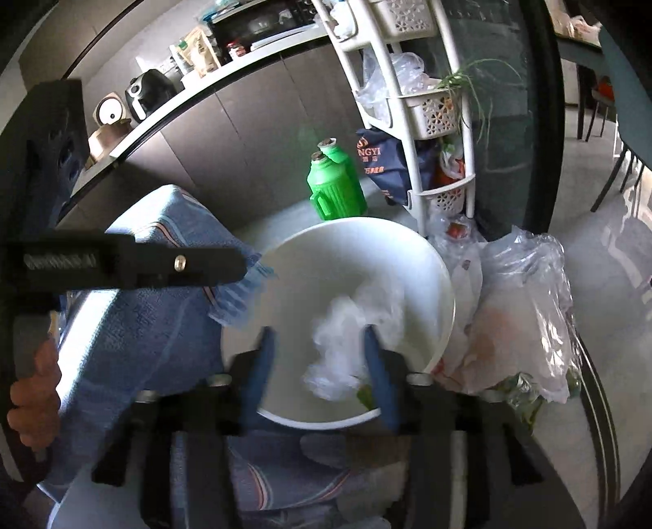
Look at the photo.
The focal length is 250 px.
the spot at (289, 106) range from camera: 861 mm
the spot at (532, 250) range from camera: 428 mm
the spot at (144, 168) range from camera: 916 mm
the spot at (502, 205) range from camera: 567 mm
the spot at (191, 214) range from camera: 248 mm
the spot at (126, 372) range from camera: 136 mm
